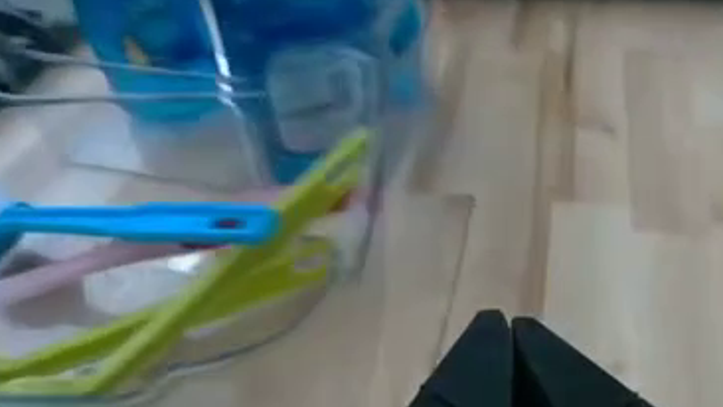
[INFO] camera range to the surface at (330, 76): 13.5 inches.
[INFO] the surface at (319, 141) depth from viewpoint: 14.2 inches.
[INFO] viewer distance to the surface at (581, 85): 17.7 inches.
[INFO] distance camera to the surface at (629, 143): 15.4 inches.
[INFO] the surface at (676, 404) observed depth: 9.8 inches.
[INFO] Distance (the surface at (330, 76), the surface at (319, 141)): 1.5 inches.
[INFO] the surface at (629, 281) camera depth: 12.0 inches.
